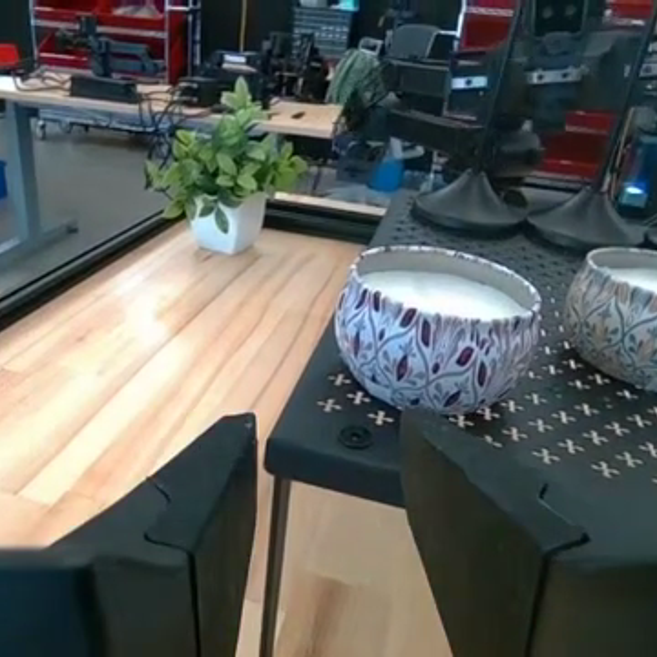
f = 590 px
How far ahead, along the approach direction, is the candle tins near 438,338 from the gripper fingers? 57 millimeters.
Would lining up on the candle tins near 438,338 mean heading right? Yes.
